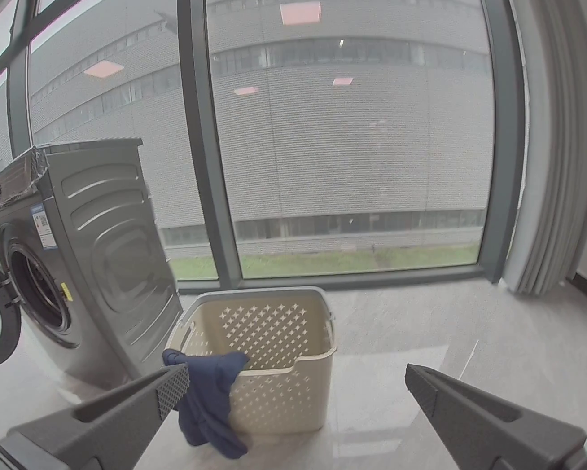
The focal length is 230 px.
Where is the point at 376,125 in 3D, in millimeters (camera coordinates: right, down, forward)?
(395, -525, 1023)

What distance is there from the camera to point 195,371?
39.2 cm

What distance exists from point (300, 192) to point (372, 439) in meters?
1.046

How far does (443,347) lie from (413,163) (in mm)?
858

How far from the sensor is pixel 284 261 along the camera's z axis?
1295 mm

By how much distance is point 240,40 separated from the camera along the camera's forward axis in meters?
0.910

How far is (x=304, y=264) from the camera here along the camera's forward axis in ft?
4.248

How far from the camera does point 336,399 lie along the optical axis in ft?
2.062

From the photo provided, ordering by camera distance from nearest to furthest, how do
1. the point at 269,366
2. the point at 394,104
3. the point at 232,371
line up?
the point at 232,371 → the point at 269,366 → the point at 394,104

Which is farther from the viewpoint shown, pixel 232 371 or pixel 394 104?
pixel 394 104

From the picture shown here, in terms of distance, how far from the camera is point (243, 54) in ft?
3.069

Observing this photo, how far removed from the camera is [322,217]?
1199mm

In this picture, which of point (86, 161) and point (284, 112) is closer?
point (86, 161)

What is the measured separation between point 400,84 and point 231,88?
80.2cm

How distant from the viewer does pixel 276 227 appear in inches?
48.47

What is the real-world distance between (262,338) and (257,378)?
0.912ft

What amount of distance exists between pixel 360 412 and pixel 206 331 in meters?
0.531

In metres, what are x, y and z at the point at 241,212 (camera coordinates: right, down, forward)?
(-0.272, -0.123, 1.208)

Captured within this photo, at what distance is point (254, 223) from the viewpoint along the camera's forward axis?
122.7 cm

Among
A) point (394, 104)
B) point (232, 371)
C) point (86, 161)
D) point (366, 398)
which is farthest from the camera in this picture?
point (394, 104)

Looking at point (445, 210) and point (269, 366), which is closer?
point (269, 366)

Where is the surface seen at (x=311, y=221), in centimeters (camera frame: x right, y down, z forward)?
(9.2, -6.9, 121.1)

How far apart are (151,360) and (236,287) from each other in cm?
60.7
